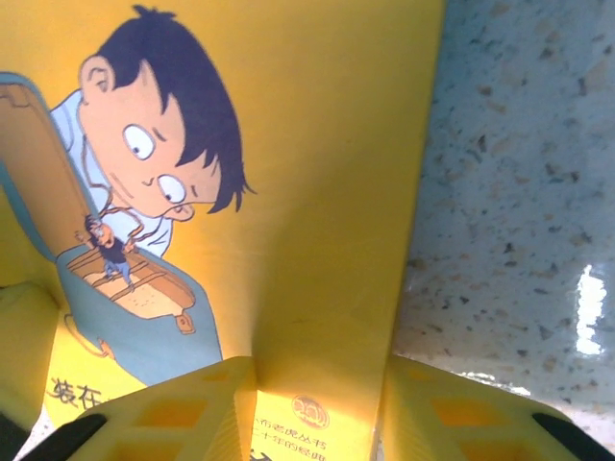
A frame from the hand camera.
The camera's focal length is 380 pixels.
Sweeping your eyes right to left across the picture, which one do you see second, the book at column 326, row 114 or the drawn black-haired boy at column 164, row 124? the drawn black-haired boy
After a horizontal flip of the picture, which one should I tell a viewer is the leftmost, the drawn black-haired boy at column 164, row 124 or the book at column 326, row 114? the book
